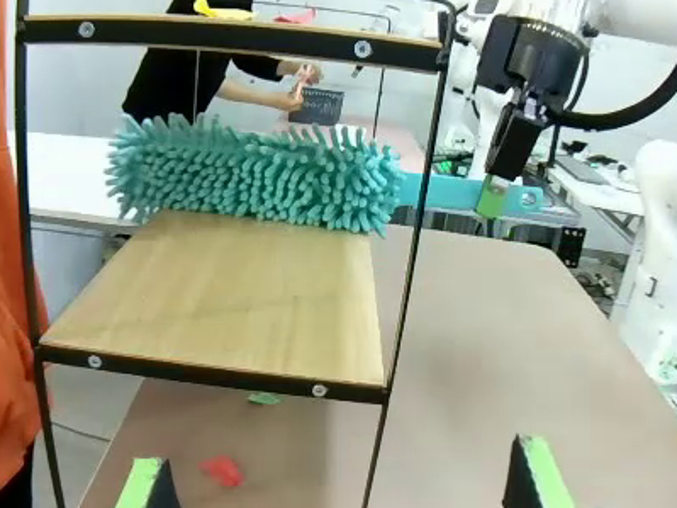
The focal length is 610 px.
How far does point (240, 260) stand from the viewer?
1.503ft

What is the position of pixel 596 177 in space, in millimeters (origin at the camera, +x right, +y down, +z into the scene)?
(1052, -322, 2347)

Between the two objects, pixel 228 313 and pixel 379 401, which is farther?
pixel 228 313

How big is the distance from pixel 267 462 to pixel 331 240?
19.7cm

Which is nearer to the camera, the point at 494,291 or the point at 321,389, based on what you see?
the point at 321,389

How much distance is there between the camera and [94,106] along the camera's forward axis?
8.354ft

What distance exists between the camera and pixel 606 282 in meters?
3.38

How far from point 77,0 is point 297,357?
92.36 inches

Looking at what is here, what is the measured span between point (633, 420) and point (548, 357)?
14.3 cm

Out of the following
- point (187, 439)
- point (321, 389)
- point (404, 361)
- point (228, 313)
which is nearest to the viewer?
point (321, 389)

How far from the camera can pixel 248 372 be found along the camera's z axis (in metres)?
0.32

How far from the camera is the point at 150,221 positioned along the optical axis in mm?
513

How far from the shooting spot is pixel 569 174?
2298mm

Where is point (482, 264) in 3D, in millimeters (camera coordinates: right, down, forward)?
(237, 15, 988)

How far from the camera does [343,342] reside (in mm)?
364

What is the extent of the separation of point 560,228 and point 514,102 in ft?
5.52

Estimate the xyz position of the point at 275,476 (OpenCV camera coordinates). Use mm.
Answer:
(-50, 181, 475)

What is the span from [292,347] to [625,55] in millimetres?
3756

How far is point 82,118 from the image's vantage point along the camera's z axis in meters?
2.44

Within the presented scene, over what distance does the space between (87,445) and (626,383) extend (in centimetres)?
143.4

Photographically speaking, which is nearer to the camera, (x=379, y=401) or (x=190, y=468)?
(x=379, y=401)

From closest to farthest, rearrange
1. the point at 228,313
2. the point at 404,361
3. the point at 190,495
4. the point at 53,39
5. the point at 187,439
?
the point at 53,39 < the point at 228,313 < the point at 190,495 < the point at 187,439 < the point at 404,361

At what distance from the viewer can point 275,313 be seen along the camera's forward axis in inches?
15.24
